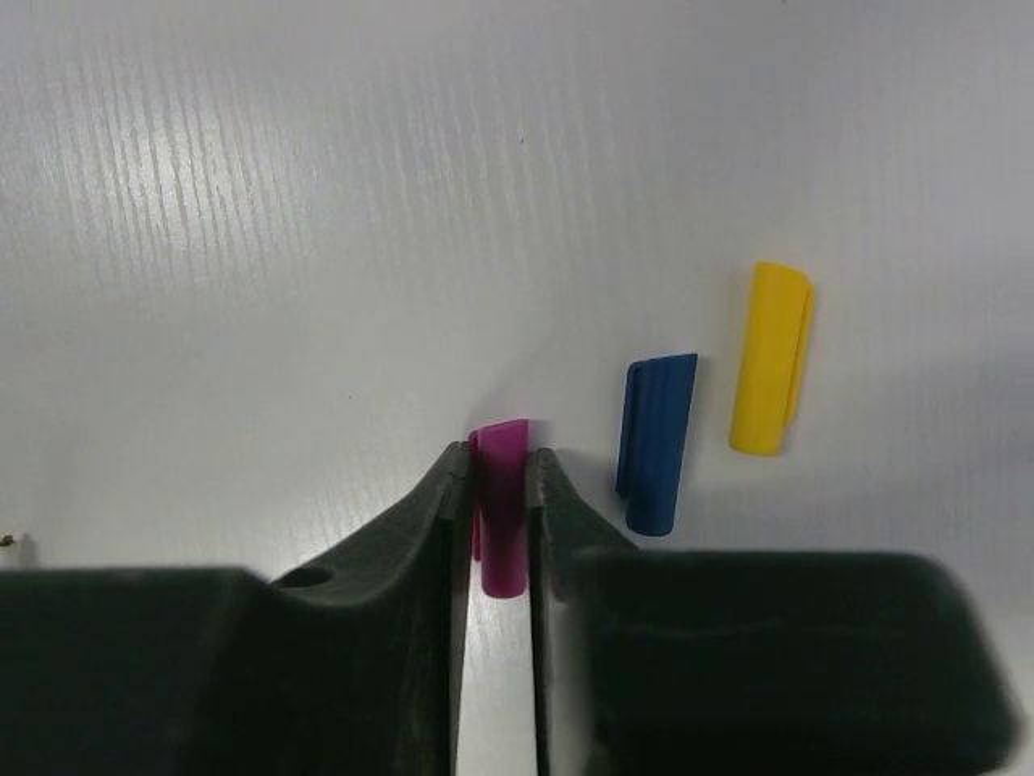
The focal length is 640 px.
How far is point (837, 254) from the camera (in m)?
0.14
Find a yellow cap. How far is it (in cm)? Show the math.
Pixel: (781, 291)
Endpoints: (758, 455), (786, 268)
Span in the image = sqrt((786 - 758)^2 + (455 - 268)^2) = 189 px
Physical span: about 4.1 cm
Depth = focal length * physical span / span in the image = 640 * 4.1 / 189 = 13.9 cm
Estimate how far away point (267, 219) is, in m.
0.15
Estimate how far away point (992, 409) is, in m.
0.14
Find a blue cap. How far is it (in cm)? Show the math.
Pixel: (658, 387)
Endpoints: (638, 532), (663, 357)
Span in the image = sqrt((663 - 638)^2 + (532 - 357)^2) = 177 px
Physical span: about 4.1 cm
Depth = focal length * physical span / span in the image = 640 * 4.1 / 177 = 14.8 cm
